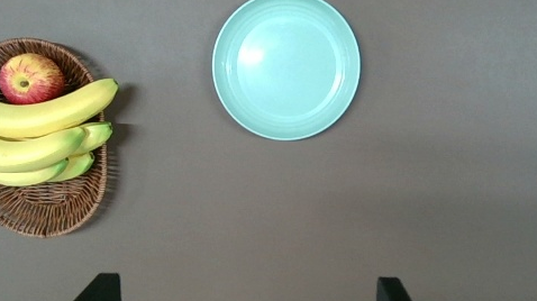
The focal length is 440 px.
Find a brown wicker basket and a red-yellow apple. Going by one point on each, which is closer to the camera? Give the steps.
Brown wicker basket: at (43, 201), depth ~ 63.3 cm
Red-yellow apple: at (30, 78), depth ~ 54.9 cm
Comparison: 54.9 < 63.3
Answer: red-yellow apple
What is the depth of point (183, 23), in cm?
60.1
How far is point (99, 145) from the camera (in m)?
0.576
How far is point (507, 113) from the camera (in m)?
0.605
